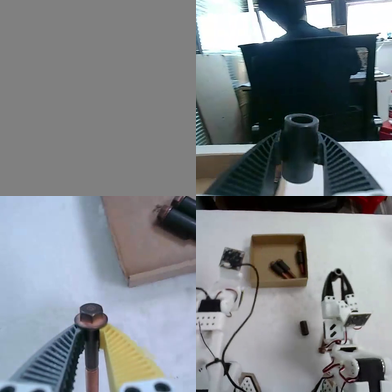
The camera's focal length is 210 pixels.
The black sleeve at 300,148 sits 11.6 cm from the camera.
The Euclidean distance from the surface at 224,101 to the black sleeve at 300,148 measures 112.0 cm.
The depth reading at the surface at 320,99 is 71.8 cm.
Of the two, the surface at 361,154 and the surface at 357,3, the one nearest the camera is the surface at 361,154.
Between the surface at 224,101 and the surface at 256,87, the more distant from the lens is the surface at 224,101.
